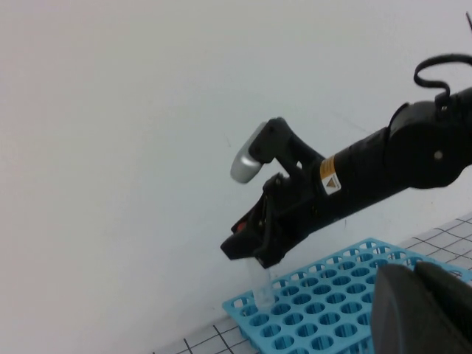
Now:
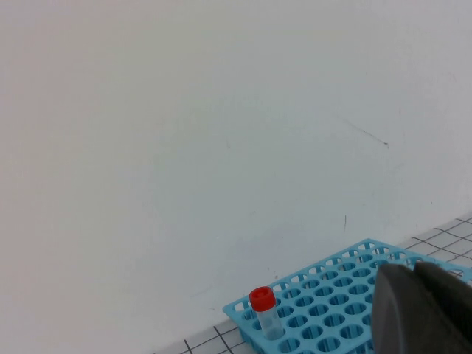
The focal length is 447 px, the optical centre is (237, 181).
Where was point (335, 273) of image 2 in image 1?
[335, 272]
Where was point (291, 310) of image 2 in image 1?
[288, 307]
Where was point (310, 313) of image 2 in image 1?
[307, 310]
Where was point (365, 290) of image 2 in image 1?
[363, 289]
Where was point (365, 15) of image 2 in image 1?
[367, 14]
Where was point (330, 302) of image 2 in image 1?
[328, 300]
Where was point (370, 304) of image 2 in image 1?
[368, 304]
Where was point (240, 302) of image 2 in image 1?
[239, 298]
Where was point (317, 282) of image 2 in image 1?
[316, 281]
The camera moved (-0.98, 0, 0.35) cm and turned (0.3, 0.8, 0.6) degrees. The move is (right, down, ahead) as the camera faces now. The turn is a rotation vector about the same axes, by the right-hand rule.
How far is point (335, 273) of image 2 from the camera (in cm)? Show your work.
In image 1: (335, 272)
Lens distortion: small
With the camera's turn undone = (335, 272) rotated by (-0.3, -0.8, -0.6) degrees = (330, 273)
Disparity in x = 330 - 335 = -5 px, too small to triangulate
Depth by eye: about 65.4 cm
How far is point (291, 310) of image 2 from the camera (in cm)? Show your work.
In image 1: (288, 307)
Lens distortion: small
With the camera's turn undone = (288, 307) rotated by (-0.3, -0.8, -0.6) degrees = (283, 309)
Disparity in x = 283 - 291 = -8 px, too small to triangulate
Depth by eye: about 60.0 cm
